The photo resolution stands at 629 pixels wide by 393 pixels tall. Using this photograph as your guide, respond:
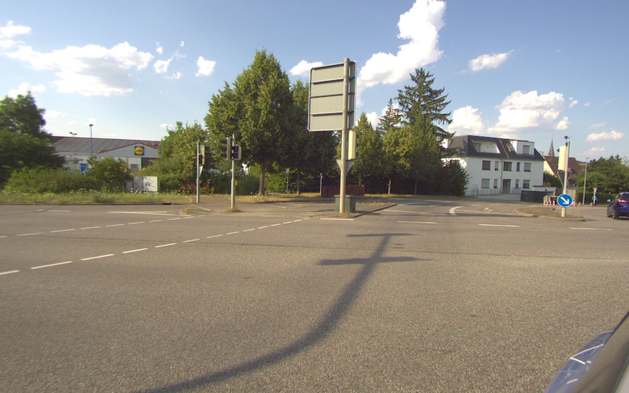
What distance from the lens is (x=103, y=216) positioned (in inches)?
472

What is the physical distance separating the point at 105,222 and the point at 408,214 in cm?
1173

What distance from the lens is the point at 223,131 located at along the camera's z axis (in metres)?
21.2

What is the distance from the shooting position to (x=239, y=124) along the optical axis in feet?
69.9

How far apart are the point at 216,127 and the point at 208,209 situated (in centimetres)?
775

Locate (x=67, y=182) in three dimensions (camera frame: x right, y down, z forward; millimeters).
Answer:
(-15604, -837, 21155)

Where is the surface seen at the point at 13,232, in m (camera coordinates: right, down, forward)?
(-7.57, 0.87, 8.44)

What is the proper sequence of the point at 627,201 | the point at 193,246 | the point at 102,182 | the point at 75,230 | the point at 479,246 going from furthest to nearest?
the point at 102,182 → the point at 627,201 → the point at 75,230 → the point at 479,246 → the point at 193,246

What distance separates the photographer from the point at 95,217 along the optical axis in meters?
11.5

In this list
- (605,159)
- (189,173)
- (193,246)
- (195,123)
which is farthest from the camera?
(605,159)

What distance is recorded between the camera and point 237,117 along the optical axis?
22.5m

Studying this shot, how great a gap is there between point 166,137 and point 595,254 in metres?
40.8

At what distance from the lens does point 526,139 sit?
198 feet

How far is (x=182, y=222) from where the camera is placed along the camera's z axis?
11.2 metres

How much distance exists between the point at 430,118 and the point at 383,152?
438 inches

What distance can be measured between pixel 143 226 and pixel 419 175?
3717cm

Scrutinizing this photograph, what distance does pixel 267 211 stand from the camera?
1466 centimetres

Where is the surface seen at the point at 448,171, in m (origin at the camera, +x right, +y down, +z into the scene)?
(18.14, -3.26, 46.34)

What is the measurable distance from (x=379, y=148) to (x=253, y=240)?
97.6ft

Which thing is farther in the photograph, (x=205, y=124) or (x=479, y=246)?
(x=205, y=124)

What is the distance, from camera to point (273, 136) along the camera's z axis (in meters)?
21.8

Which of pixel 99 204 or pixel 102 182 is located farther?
pixel 102 182

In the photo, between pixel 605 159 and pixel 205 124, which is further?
pixel 605 159
